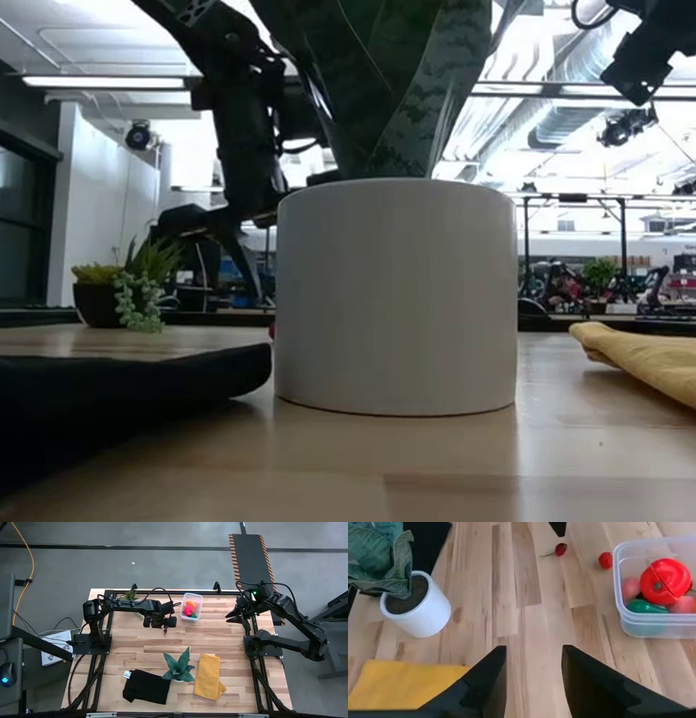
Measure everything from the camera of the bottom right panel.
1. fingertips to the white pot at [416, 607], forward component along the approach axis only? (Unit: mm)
278 mm
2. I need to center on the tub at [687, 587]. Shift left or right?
Right
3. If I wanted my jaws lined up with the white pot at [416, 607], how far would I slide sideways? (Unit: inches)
6.3 in to the left
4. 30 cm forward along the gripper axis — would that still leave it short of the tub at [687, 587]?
No
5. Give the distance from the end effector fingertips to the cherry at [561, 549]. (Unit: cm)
39.4 cm
